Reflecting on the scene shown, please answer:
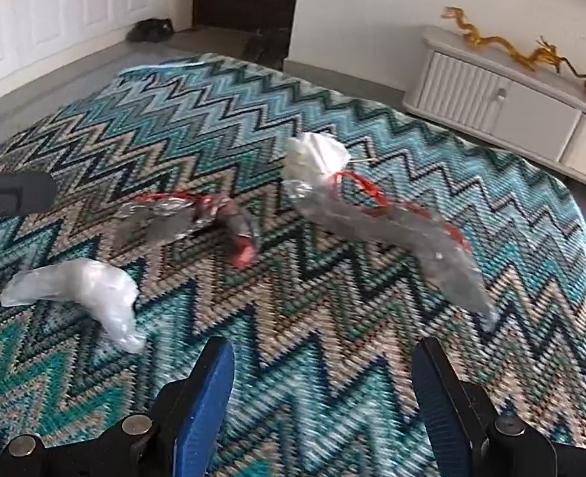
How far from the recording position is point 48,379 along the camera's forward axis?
19.4 centimetres

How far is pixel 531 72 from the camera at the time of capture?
1.186m

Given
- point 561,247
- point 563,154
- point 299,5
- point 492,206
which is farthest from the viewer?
point 299,5

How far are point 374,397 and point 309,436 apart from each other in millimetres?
45

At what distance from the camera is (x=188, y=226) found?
272 millimetres

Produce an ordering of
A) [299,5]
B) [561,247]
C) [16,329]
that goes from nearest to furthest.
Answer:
[16,329]
[561,247]
[299,5]

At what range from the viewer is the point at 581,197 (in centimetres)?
136.2

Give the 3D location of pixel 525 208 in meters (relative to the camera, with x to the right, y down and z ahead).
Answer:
(0.246, -0.033, 0.380)

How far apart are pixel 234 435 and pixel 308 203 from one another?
181 millimetres

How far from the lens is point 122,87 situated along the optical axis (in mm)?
469

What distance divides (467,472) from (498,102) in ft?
4.758

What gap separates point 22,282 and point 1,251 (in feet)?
0.248

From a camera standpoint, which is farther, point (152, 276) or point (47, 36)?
point (47, 36)

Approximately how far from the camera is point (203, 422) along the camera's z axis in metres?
0.087

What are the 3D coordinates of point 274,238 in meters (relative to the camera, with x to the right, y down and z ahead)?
(-0.014, 0.000, 0.300)

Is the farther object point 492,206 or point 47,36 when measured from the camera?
point 47,36

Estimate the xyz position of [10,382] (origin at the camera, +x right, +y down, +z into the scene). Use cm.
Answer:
(-16.9, 8.3, 18.6)

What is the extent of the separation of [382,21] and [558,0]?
0.743m

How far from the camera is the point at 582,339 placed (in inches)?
9.74

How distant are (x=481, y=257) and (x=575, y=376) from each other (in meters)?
0.128

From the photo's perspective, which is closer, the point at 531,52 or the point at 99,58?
the point at 531,52

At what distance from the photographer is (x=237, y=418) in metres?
0.197

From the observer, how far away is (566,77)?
123.7 cm
